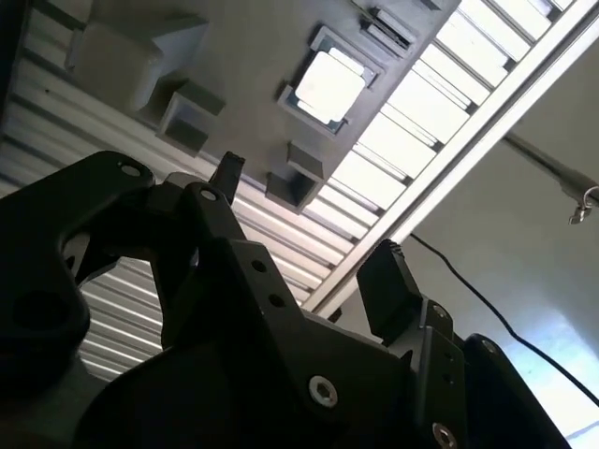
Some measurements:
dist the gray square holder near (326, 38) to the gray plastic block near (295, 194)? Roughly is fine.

Somewhere around 5 inches.

